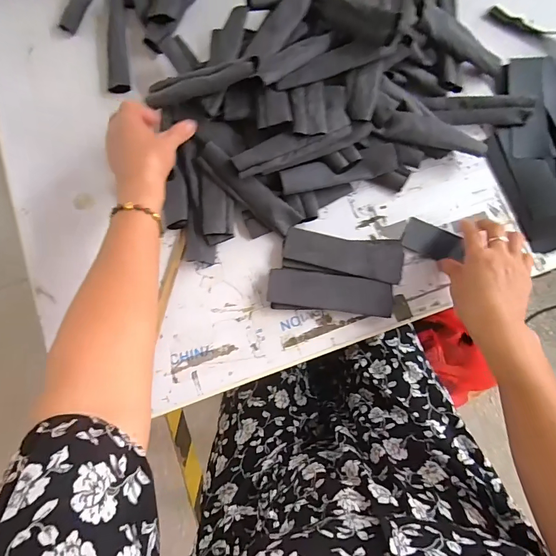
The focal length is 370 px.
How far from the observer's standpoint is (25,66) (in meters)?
0.534

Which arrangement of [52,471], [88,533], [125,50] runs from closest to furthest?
[88,533] → [52,471] → [125,50]

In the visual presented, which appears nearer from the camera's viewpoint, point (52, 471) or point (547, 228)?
point (52, 471)

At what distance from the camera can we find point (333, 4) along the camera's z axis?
18.48 inches

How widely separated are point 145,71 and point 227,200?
0.250m

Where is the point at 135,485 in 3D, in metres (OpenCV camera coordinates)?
(-0.089, 0.130, 0.234)

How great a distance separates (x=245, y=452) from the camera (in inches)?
19.34

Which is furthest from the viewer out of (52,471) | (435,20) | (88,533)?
(435,20)

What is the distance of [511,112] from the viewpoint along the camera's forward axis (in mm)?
497

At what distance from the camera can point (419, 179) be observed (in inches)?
19.99

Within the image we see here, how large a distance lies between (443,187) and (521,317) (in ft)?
0.691

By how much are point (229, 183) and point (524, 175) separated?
15.45 inches

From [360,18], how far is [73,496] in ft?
1.755

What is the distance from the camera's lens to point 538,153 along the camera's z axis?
500 mm

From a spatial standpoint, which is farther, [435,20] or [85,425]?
[435,20]

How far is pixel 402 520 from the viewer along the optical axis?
10.30 inches

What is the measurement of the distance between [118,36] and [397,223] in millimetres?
487

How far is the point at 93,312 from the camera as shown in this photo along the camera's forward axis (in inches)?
11.81

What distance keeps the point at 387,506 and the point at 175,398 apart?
0.259m

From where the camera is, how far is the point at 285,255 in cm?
47.8

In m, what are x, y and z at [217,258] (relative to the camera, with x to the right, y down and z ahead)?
(-0.079, -0.025, 0.487)

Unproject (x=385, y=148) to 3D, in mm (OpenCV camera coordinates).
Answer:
(137, -164, 473)

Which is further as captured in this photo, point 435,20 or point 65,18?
point 65,18
